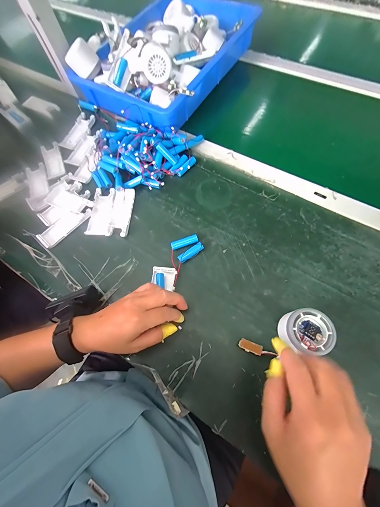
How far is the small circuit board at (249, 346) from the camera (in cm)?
30.4
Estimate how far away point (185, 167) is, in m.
0.435
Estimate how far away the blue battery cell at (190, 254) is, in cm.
37.2
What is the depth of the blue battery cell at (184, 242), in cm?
38.0
